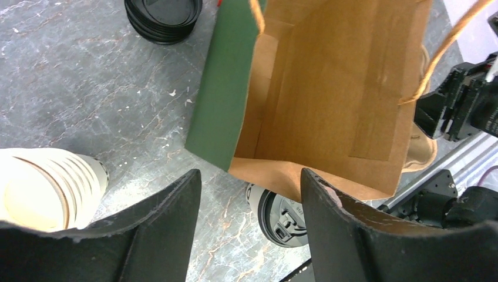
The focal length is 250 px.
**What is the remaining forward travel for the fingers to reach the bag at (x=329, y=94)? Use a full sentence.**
Measured along the approach axis, the fingertips are short of the bag at (x=329, y=94) by 11.1 centimetres.

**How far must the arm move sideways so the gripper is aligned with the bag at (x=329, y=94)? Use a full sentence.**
The side-to-side move that centers the gripper on the bag at (x=329, y=94) is 7.7 centimetres right.

